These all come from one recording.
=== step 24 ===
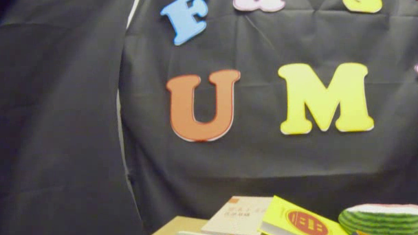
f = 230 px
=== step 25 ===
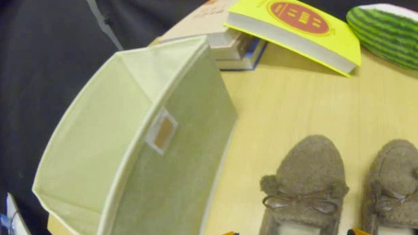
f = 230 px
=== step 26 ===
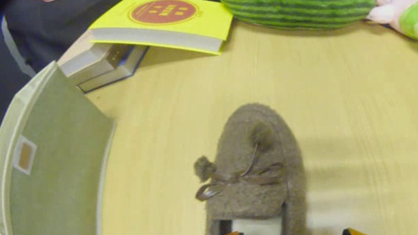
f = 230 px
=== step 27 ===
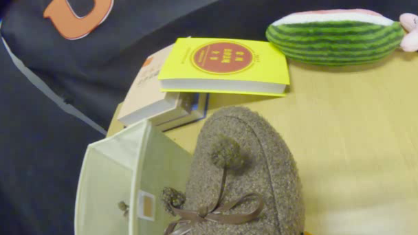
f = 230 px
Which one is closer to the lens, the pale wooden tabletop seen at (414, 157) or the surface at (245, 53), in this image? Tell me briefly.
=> The pale wooden tabletop seen at (414, 157) is closer.
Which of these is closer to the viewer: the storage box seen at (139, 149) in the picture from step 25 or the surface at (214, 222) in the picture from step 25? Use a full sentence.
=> It looks like the storage box seen at (139, 149) in the picture from step 25 is nearer.
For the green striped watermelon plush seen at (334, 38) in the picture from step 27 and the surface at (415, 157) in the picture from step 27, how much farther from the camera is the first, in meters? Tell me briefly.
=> 0.120 m behind.
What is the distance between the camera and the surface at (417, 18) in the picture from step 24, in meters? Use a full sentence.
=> The surface at (417, 18) in the picture from step 24 sits about 0.591 m away.
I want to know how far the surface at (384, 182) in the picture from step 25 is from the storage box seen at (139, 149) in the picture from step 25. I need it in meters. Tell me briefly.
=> It's about 0.240 m.
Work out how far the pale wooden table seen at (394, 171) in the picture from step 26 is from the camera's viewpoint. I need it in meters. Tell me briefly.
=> It's 0.176 m away.
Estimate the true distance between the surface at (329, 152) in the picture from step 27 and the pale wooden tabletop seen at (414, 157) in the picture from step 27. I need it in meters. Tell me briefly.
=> About 0.146 m apart.
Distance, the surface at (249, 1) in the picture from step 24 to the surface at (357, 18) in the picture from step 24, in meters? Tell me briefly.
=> They're about 0.472 m apart.
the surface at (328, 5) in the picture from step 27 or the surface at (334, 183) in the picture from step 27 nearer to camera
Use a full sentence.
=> That would be the surface at (334, 183) in the picture from step 27.
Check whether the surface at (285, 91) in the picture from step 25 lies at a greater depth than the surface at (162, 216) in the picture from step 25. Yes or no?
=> yes
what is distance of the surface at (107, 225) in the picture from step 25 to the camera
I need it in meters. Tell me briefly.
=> Around 0.150 m.
